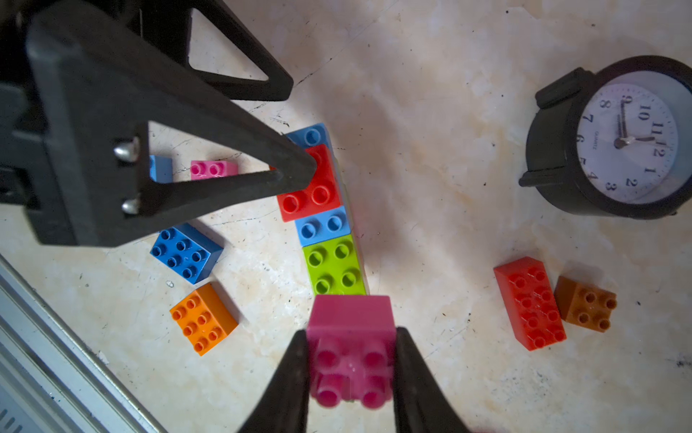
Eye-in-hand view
The long red block located at 529,304 appears at a camera distance of 7.7 in.
The pink block located at 350,360 appears at a camera distance of 3.4 in.
The surface at 90,346 appears at a camera distance of 9.6 in.
The surface at 157,404 appears at a camera distance of 9.6 in.
The black clock located at 613,138 appears at a camera distance of 7.1 in.
The surface at 335,187 appears at a camera distance of 5.2 in.
Measured from the camera, the closer of the surface at 321,384 and the surface at 415,159 is the surface at 321,384.
